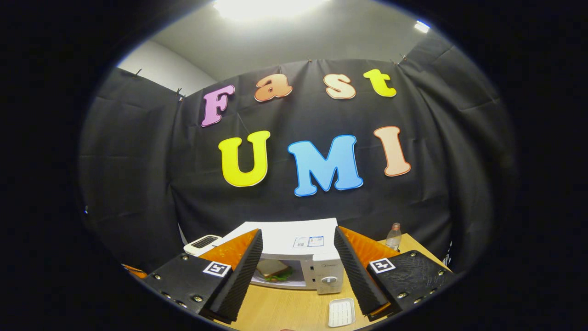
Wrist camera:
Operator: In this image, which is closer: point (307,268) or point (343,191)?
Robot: The nearer one is point (307,268).
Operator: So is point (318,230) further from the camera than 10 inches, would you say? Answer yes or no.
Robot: Yes
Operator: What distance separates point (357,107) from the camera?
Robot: I'd say 27.3 inches.
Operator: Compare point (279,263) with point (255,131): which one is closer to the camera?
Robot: Point (279,263) is closest.
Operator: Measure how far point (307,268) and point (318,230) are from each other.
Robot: roughly 6.8 inches
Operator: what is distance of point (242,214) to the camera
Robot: Somewhere near 28.7 inches.
